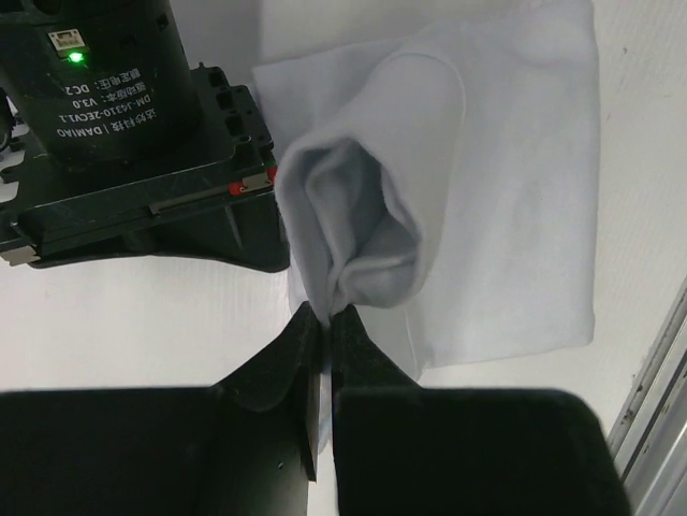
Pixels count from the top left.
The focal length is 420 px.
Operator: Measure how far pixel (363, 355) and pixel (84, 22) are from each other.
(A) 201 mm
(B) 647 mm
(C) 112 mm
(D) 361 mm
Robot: (C) 112 mm
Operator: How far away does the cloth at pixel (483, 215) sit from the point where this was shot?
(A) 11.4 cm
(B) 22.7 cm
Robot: (B) 22.7 cm
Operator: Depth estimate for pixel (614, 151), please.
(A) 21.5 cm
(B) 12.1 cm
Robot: (A) 21.5 cm
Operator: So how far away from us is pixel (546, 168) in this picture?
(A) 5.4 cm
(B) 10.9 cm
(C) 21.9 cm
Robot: (C) 21.9 cm
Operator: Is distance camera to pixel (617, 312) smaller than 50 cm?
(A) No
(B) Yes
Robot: (B) Yes
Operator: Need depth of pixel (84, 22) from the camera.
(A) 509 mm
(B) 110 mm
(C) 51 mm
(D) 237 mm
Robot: (B) 110 mm
